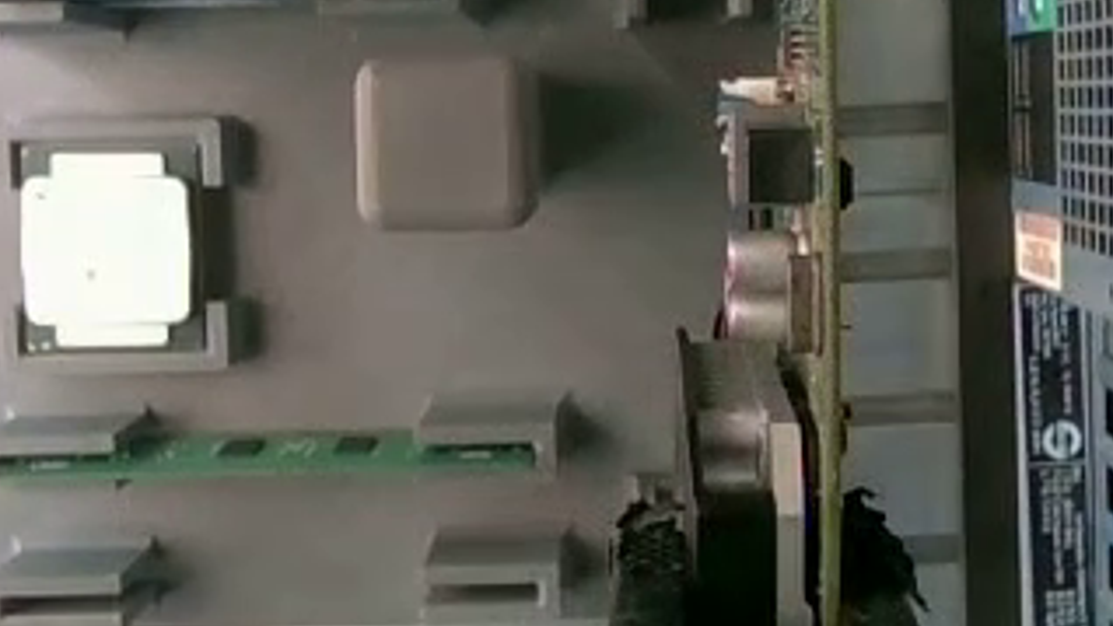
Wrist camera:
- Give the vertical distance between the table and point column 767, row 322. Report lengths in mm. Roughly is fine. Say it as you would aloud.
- two hundred sixteen millimetres
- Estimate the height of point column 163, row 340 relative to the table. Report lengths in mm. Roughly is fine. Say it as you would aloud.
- twenty-one millimetres
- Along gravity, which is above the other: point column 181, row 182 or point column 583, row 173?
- point column 181, row 182
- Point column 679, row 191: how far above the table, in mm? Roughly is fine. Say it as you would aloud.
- zero millimetres
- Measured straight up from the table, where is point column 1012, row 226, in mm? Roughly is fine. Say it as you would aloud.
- fifteen millimetres
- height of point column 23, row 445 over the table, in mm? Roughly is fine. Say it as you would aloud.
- thirty-three millimetres
